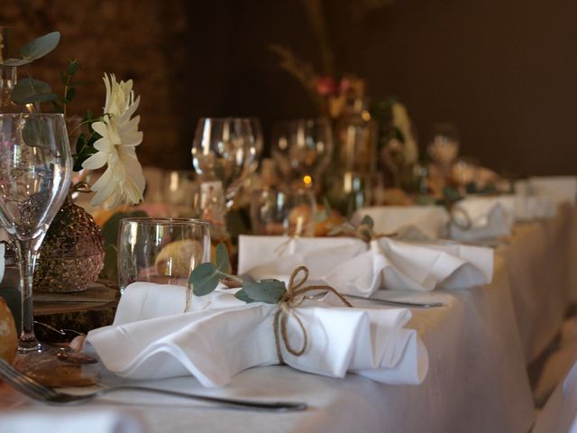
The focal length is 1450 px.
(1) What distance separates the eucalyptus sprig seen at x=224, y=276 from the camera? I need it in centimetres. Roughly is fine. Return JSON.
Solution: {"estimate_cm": 130}
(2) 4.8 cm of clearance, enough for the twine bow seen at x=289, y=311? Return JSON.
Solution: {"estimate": false}
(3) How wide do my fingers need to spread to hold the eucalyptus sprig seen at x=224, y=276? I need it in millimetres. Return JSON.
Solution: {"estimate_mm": 46}
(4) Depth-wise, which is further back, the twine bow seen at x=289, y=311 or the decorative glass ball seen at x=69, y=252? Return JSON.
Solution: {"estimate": "decorative glass ball"}
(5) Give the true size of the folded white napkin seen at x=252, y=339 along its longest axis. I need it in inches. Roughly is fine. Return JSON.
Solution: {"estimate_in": 11}
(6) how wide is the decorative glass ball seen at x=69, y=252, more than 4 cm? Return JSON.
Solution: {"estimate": true}
